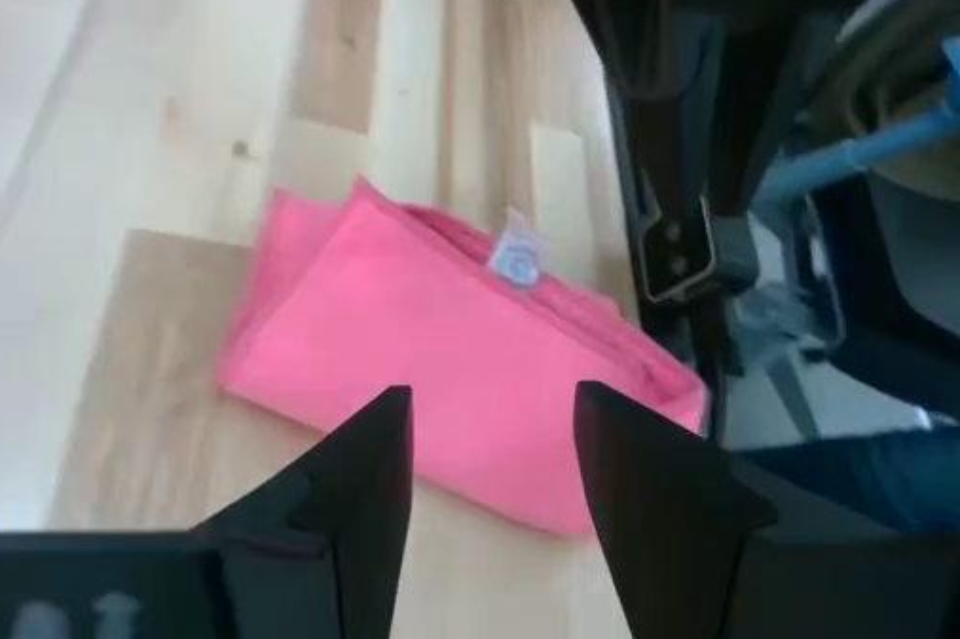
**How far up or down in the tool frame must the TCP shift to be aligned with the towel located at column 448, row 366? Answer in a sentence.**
In the gripper frame, the vertical correction needed to align with the towel located at column 448, row 366 is 4.1 centimetres down.

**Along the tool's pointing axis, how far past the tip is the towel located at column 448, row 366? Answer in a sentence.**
The remaining forward travel before the fingers are even with the towel located at column 448, row 366 is 10.4 centimetres.

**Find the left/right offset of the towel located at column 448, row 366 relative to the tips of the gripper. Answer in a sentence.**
The lateral offset of the towel located at column 448, row 366 from the gripper fingertips is 0.5 centimetres left.

